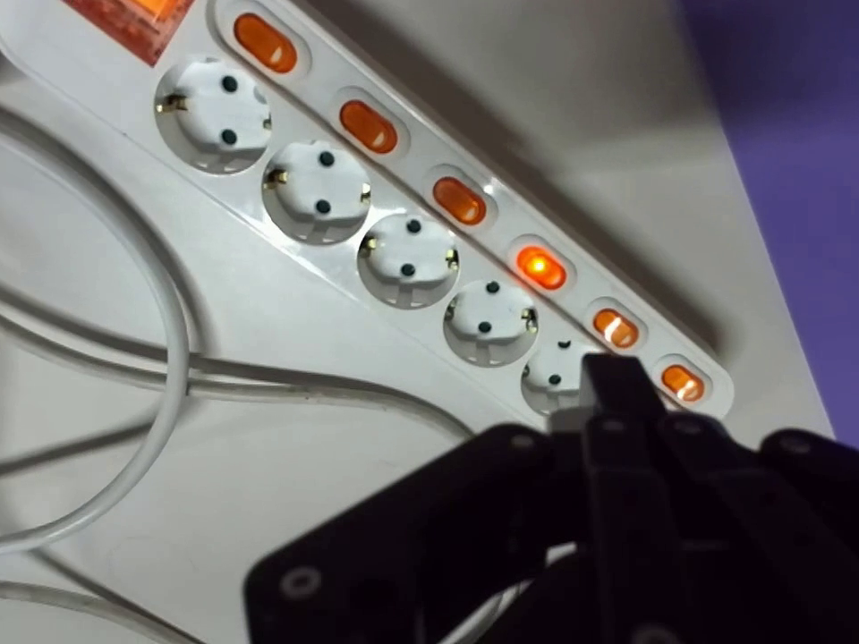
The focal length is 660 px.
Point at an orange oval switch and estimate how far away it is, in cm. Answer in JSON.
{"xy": [375, 132], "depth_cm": 23.4}
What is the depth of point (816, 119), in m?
0.277
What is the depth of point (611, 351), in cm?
28.0
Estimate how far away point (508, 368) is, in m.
0.277
